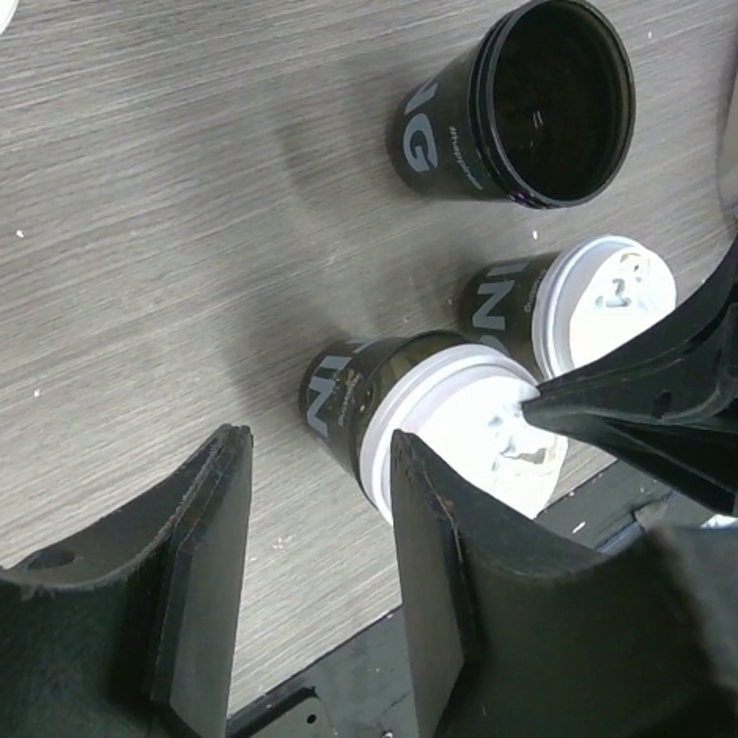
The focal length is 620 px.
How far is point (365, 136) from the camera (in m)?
0.345
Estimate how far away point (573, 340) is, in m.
0.295
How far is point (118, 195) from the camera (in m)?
0.292
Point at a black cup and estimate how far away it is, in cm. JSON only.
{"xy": [523, 123], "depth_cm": 33.6}
